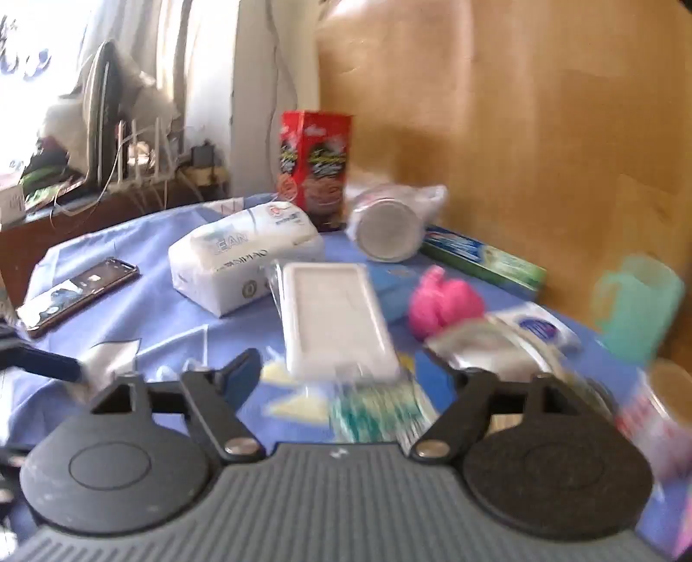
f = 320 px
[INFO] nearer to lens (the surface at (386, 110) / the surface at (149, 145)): The surface at (386, 110)
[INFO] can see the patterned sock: Nope
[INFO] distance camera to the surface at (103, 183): 24 in
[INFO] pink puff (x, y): (446, 302)
